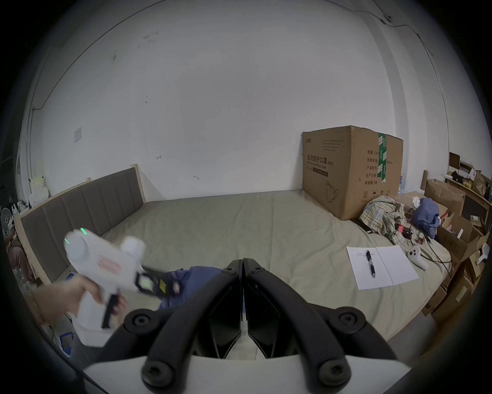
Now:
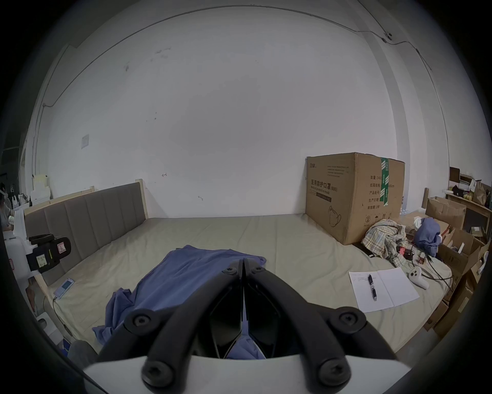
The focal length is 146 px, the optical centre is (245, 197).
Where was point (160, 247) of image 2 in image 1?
[158, 228]
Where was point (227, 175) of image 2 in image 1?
[222, 153]
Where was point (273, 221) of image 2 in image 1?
[270, 197]
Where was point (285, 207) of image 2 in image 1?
[282, 183]
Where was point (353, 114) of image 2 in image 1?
[349, 90]
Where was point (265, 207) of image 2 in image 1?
[261, 184]
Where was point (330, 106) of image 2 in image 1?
[326, 82]
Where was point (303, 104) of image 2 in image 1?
[297, 79]
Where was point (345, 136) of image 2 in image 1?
[342, 112]
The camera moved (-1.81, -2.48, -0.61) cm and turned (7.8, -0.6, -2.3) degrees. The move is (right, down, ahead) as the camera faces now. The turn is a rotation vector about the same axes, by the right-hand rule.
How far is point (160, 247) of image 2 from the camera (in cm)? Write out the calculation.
In image 1: (158, 228)
Lens distortion: too large to triangulate
Estimated depth ≈ 69.8 cm
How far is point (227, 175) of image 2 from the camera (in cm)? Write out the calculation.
In image 1: (222, 153)
Lens distortion: small
With the camera's turn undone = (222, 153) rotated by (-7.8, 0.6, 2.3) degrees = (226, 173)
Parallax in y = 173 − 175 = -2 px, too small to triangulate
Estimated depth ≈ 116.2 cm
